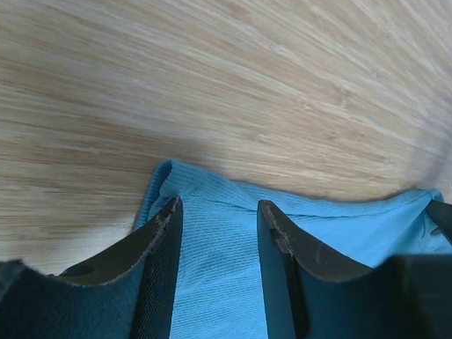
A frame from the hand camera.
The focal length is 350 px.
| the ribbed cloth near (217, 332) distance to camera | 8.3 inches. |
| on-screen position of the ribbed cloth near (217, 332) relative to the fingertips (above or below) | Below. |
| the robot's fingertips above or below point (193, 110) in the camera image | Below. |
